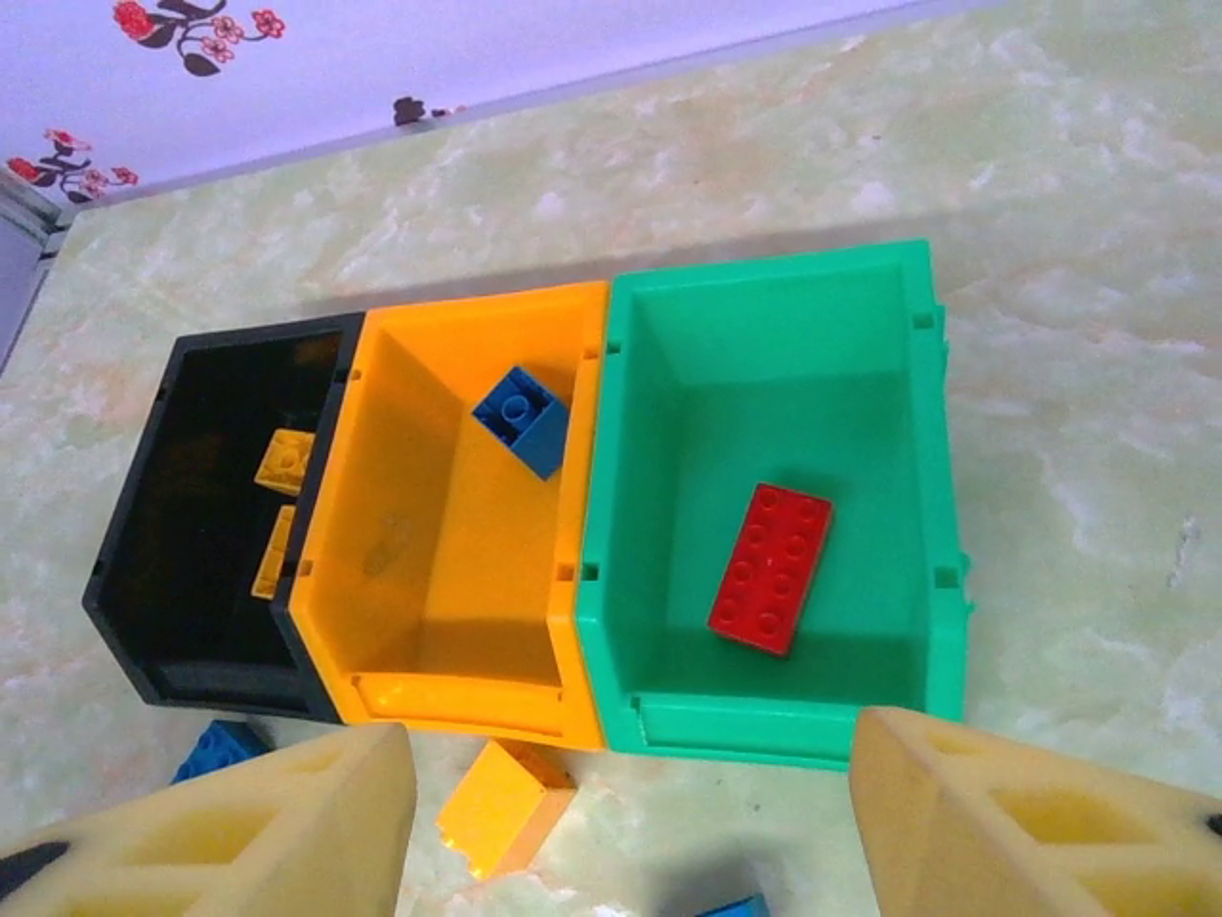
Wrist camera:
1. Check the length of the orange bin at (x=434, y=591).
The maximum extent of the orange bin at (x=434, y=591) is roughly 18.1 centimeters.
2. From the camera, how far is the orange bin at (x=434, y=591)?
The distance between the camera and the orange bin at (x=434, y=591) comes out to 36.1 centimeters.
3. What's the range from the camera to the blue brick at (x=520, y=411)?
The distance between the camera and the blue brick at (x=520, y=411) comes out to 34.8 centimeters.
